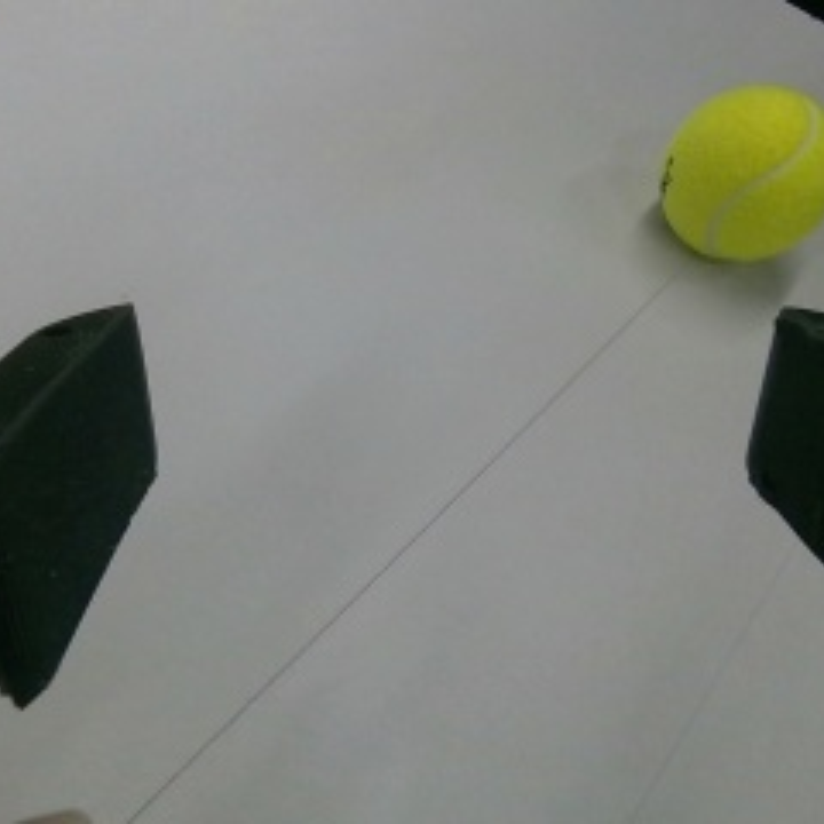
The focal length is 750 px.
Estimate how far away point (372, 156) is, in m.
0.31
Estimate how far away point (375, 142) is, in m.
0.32
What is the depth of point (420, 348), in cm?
26.1
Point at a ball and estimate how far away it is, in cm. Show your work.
Position in the image: (753, 169)
Endpoints: (751, 84), (751, 259)
Span in the image = 259 − 84 = 175 px
Real span ≈ 6.5 cm
Depth = focal length × real span ÷ span in the image = 750 × 6.5 ÷ 175 = 27.9 cm
